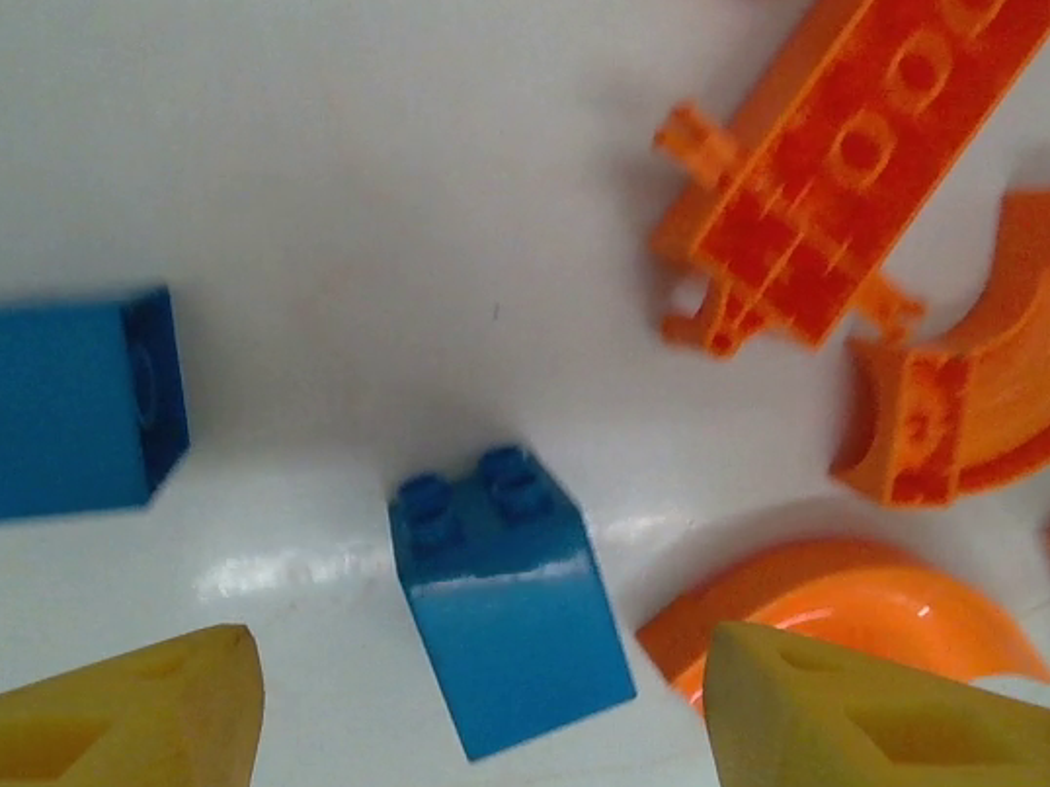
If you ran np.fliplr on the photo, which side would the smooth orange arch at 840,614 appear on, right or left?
Left
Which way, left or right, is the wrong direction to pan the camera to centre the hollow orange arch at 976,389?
Left
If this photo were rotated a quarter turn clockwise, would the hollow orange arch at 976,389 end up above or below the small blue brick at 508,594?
Below
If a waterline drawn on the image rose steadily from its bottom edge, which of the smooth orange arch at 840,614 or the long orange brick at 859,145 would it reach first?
The smooth orange arch
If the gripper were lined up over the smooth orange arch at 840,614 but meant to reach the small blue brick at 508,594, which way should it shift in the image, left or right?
Left
